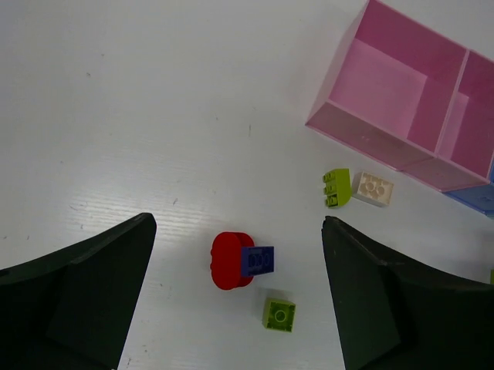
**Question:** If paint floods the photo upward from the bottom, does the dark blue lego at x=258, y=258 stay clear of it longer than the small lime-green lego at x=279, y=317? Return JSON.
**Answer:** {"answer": "yes"}

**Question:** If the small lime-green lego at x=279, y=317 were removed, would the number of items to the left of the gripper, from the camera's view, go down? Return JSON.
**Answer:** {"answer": "no"}

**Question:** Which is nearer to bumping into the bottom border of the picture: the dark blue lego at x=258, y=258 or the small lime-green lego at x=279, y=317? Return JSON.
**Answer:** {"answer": "the small lime-green lego"}

